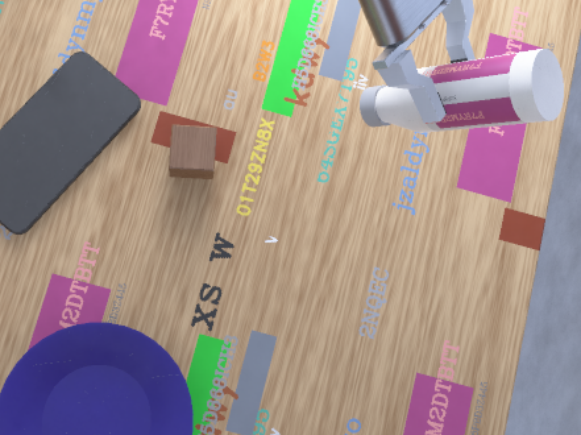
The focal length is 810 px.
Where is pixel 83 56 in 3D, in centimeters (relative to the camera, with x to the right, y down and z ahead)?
(-17.9, -14.0, 69.1)

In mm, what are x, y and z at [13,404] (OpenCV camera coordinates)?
(-217, 146, 635)

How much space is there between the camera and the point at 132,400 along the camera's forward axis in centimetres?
65.8

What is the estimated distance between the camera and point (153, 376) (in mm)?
656

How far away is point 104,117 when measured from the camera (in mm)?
685

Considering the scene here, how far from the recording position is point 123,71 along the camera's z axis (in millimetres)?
702

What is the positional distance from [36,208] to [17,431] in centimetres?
17.7

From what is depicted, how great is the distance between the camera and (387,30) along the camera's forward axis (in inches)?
19.68

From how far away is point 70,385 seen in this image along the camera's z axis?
0.65 metres

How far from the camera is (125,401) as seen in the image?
65.7cm

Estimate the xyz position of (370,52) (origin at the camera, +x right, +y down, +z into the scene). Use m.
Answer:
(0.073, -0.150, 0.734)

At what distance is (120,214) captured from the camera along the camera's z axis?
68.3cm

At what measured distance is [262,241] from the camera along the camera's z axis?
69.5 centimetres
